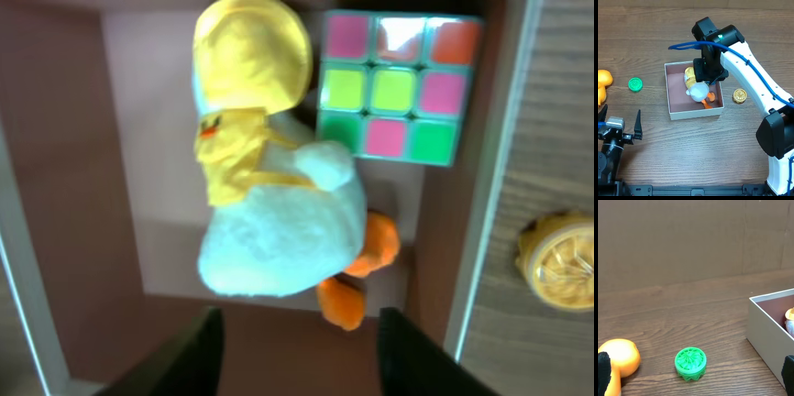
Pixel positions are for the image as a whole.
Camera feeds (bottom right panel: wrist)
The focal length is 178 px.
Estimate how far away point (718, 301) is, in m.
0.479
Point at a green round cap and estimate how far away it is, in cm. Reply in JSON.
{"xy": [690, 363], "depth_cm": 27.6}
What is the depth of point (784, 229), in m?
0.571
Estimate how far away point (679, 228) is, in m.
0.521
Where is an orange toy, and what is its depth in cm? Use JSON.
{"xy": [620, 360], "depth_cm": 26.2}
